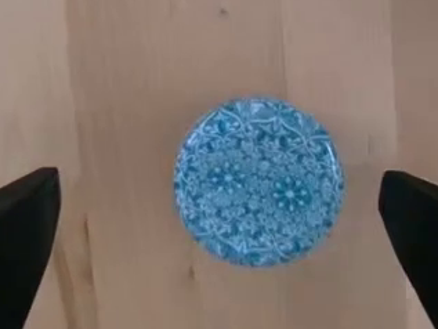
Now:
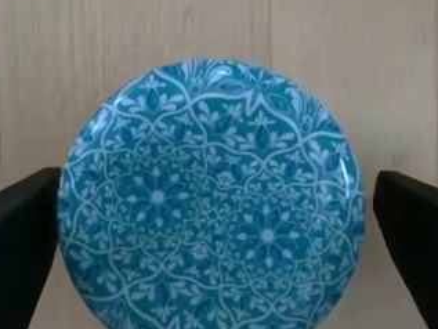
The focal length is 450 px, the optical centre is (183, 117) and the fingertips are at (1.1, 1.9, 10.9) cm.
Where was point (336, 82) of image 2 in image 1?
[328, 89]
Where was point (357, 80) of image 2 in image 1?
[341, 90]
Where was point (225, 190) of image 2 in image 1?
[265, 171]
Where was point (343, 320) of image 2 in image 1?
[335, 235]
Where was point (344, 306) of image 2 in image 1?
[335, 228]
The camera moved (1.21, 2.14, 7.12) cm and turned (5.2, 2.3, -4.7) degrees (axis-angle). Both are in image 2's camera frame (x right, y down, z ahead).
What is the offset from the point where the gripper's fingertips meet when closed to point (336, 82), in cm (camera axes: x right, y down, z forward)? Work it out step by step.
Match in image 1: (328, 89)
Lens distortion: small
With the camera's turn undone = (328, 89) rotated by (-5.2, -2.3, 4.7) degrees = (308, 141)
Shift in y = 141 - 82 = 59 px
Pixels from centre = 141 - 117 = 24 px
Depth = (focal length * move down - pixels from centre * move ahead) / shift = (450 * 2.14 - 24 * 7.12) / 59 = (963 - 170.88) / 59 = 792.12 / 59 = 13.4 cm
Right of the camera = (x - centre x) * depth / focal length = (336 - 183) * 13.4 / 450 = 4.6 cm
Down from the camera = (y - centre y) * depth / focal length = (82 - 117) * 13.4 / 450 = -1.0 cm
From the fingertips = (right, down, depth) - fingertips = (4.6, -1.0, 13.4) - (1.1, 1.9, 10.9) = (3.5, -2.9, 2.5) cm
Would closing now pinch that exact spot? no
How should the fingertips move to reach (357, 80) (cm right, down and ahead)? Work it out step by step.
Match in image 1: (341, 90)
Lens distortion: small
With the camera's turn undone = (341, 90) rotated by (-5.2, -2.3, 4.7) degrees = (321, 143)
Shift in y = 143 - 80 = 63 px
Pixels from centre = 143 - 117 = 26 px
Depth = (focal length * move down - pixels from centre * move ahead) / shift = (450 * 2.14 - 26 * 7.12) / 63 = (963 - 185.12) / 63 = 777.88 / 63 = 12.3 cm
Right of the camera = (x - centre x) * depth / focal length = (357 - 183) * 12.3 / 450 = 4.8 cm
Down from the camera = (y - centre y) * depth / focal length = (80 - 117) * 12.3 / 450 = -1.0 cm
From the fingertips = (right, down, depth) - fingertips = (4.8, -1.0, 12.3) - (1.1, 1.9, 10.9) = (3.7, -2.9, 1.4) cm
Would closing now pinch that exact spot? no
